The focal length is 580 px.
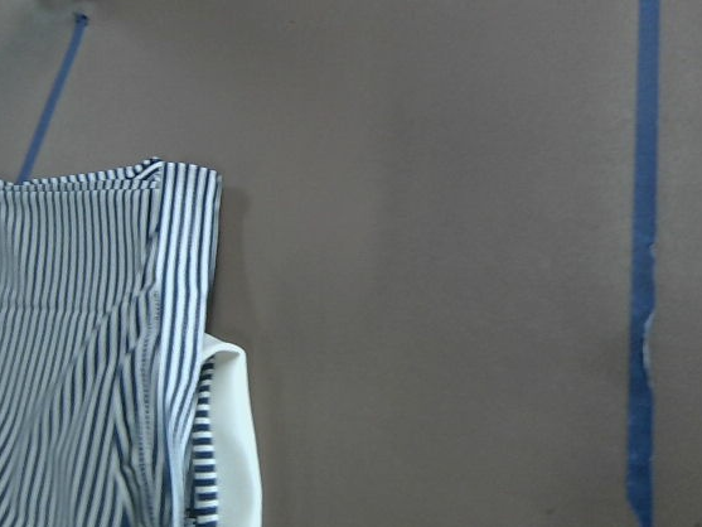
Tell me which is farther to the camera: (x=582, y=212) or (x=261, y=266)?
(x=261, y=266)

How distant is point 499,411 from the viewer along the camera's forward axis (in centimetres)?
27.0

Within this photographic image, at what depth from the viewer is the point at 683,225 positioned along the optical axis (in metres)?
0.274

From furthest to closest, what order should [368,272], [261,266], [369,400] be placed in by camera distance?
[261,266] → [368,272] → [369,400]

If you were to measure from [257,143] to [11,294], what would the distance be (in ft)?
0.625

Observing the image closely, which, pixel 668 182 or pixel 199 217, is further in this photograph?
pixel 199 217

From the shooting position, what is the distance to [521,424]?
0.265 metres

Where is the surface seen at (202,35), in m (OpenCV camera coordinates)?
(-0.106, -0.163, 0.411)

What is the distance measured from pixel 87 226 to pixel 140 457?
154 millimetres

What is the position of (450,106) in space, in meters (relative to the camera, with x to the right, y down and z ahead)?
(0.057, -0.090, 0.332)

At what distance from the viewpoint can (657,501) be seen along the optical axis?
24.1cm

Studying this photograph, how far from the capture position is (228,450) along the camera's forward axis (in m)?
0.291

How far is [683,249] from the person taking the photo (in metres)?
0.270

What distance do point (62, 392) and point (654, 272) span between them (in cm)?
31.7

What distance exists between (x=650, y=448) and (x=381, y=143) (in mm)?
203

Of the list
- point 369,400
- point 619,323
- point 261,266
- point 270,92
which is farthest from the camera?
point 270,92

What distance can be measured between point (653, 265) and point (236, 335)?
21.3 cm

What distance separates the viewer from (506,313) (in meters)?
0.284

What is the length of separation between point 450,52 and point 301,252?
0.148m

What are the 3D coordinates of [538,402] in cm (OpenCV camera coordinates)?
(8.5, 6.3, 26.6)

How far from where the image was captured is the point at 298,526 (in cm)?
27.8

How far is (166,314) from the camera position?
1.026ft

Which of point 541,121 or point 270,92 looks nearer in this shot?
point 541,121
